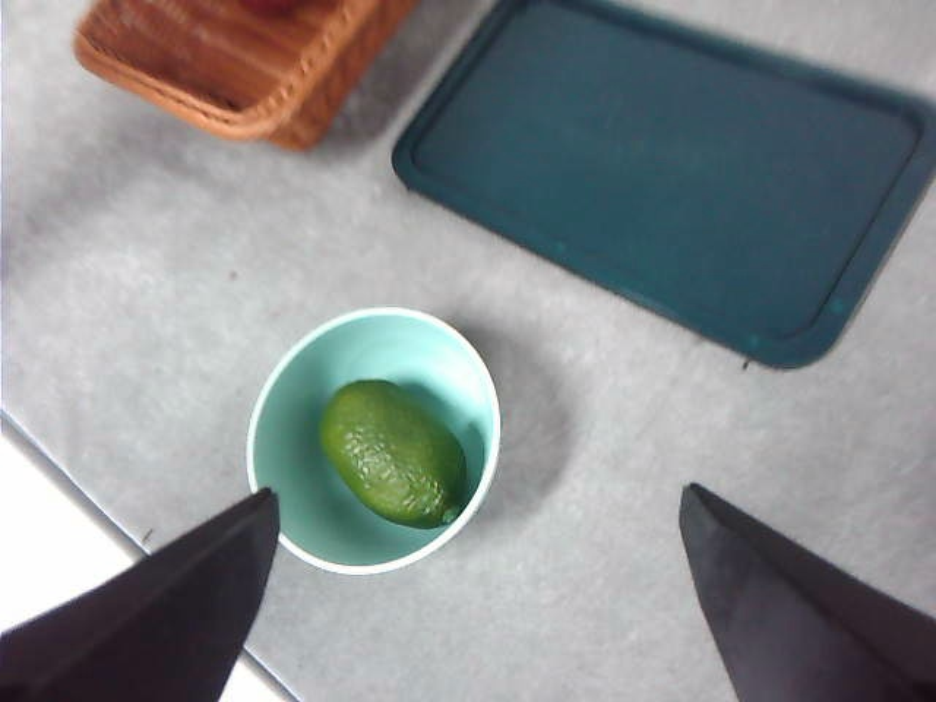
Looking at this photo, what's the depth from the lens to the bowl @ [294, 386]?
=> 32.6 cm
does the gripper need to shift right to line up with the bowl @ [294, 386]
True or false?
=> false
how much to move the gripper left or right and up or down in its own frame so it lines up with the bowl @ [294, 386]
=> left by 9.2 cm; down by 6.3 cm
